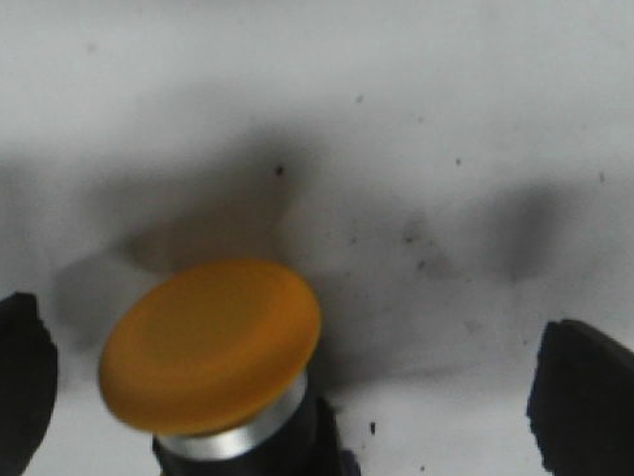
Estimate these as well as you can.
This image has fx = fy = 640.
What's the depth to pixel (632, 314)?
A) 8.1 cm B) 13.5 cm C) 4.8 cm

B) 13.5 cm

depth from camera for pixel (345, 269)
A) 82.9 cm B) 44.0 cm C) 23.3 cm D) 12.4 cm

D) 12.4 cm

How far is pixel (581, 206) from me, looking through this camera?
A) 12.3 cm B) 6.5 cm

A) 12.3 cm

If I'm looking through this camera, how far away is pixel (625, 397)?
A) 3.8 cm B) 8.0 cm C) 16.7 cm

B) 8.0 cm

